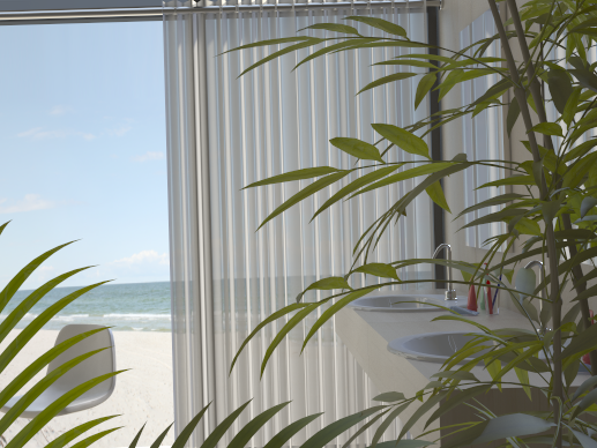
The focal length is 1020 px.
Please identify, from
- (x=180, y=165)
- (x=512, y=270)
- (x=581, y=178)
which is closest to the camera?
(x=581, y=178)

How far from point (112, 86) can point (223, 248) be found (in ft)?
35.0

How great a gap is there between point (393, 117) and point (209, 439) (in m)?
3.69

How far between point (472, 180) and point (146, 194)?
443 inches

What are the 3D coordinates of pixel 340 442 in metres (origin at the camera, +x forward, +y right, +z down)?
(4.70, 0.19, 0.99)

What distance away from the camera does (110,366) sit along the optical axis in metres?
4.28

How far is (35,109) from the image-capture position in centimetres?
1464

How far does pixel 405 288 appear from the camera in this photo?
469 cm

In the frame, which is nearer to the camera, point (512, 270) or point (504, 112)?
point (512, 270)

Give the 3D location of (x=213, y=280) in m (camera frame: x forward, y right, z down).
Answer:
(4.59, -0.39, 0.25)

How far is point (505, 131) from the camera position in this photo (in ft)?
11.7

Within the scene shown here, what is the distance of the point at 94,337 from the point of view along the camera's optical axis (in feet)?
14.4

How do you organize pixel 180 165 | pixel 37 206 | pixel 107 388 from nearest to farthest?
pixel 107 388, pixel 180 165, pixel 37 206

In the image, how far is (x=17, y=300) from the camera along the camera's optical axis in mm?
14616

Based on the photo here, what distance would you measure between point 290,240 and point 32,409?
136 centimetres

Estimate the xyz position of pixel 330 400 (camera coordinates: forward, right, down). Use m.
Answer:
(4.65, 0.14, 0.79)

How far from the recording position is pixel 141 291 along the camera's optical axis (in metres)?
14.9

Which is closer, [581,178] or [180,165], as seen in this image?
[581,178]

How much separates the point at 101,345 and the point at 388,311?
1.36m

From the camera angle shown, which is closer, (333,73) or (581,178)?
(581,178)

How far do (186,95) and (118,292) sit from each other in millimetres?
10598

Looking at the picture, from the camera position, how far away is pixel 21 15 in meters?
4.51

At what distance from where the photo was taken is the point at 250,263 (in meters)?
4.65
